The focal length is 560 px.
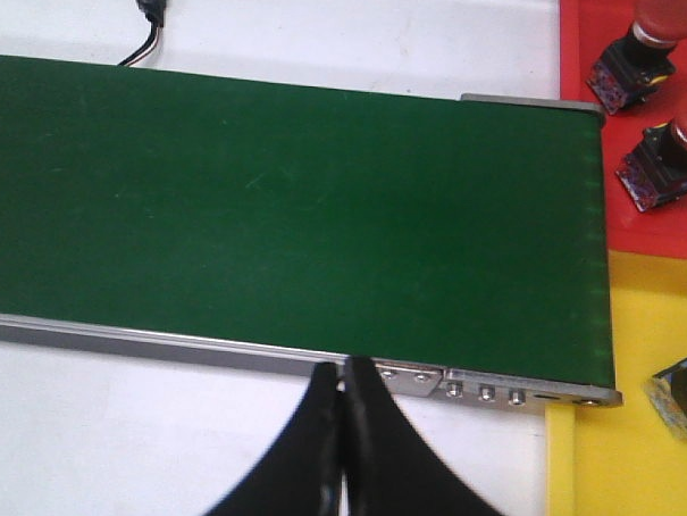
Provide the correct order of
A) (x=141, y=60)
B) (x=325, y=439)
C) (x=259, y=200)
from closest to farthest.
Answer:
(x=325, y=439) → (x=259, y=200) → (x=141, y=60)

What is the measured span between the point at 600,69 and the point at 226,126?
0.250 metres

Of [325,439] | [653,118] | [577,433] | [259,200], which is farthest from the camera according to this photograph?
[653,118]

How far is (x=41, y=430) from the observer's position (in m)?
0.313

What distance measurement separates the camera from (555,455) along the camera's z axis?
0.920ft

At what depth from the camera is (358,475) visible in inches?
3.13

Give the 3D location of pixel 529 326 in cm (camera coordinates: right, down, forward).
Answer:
(8.7, 3.2, 26.2)

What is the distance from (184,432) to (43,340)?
91 mm

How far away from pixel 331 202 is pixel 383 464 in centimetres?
21.8

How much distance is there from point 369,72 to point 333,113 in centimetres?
11.4

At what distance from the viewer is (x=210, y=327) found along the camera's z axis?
264 millimetres

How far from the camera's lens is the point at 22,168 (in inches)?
11.60

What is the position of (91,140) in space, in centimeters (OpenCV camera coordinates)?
(-13.5, -6.3, 30.1)

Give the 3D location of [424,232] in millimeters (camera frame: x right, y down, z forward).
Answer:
(40, -13, 280)

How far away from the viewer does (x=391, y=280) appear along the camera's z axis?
0.890ft

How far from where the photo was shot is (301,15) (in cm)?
42.2

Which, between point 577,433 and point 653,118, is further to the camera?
point 653,118

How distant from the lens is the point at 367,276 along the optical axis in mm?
272

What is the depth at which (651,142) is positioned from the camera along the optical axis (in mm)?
327

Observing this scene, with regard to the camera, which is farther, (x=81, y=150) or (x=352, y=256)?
(x=81, y=150)

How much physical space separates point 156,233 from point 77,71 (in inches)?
4.51

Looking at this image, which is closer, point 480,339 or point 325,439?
point 325,439

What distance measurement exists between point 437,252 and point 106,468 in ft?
0.695
